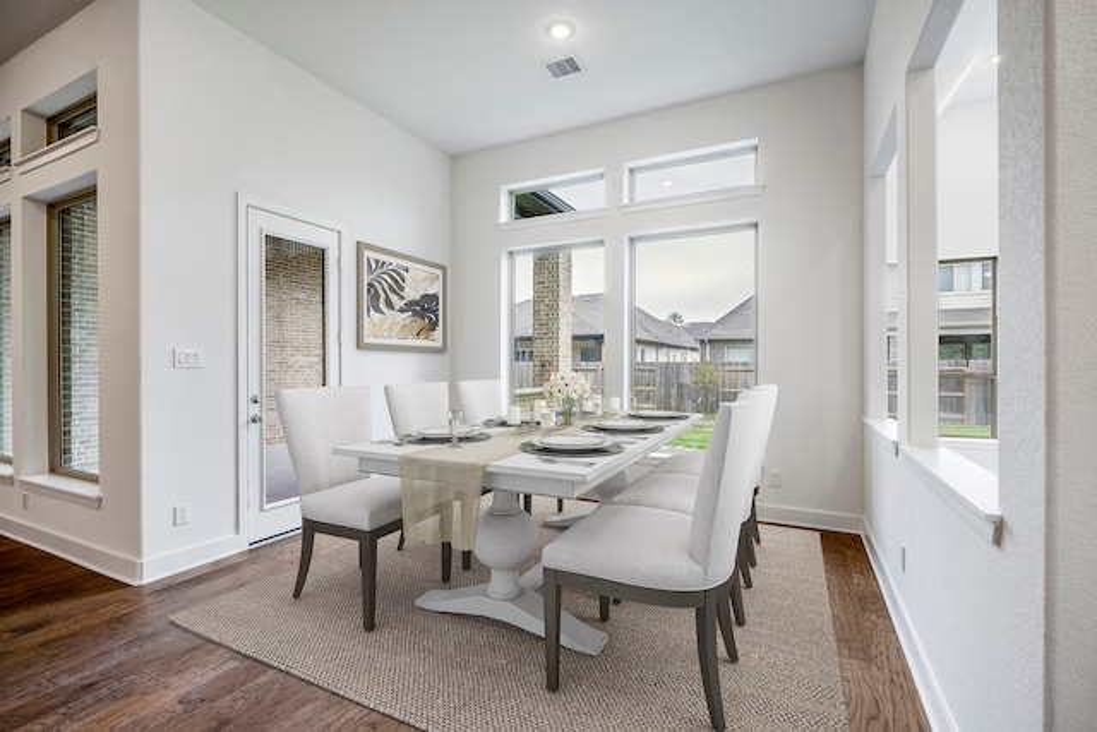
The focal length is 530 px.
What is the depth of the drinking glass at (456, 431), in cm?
220.5
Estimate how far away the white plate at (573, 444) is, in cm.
203.1
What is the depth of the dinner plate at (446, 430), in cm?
231.8
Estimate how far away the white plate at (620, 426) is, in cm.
254.3
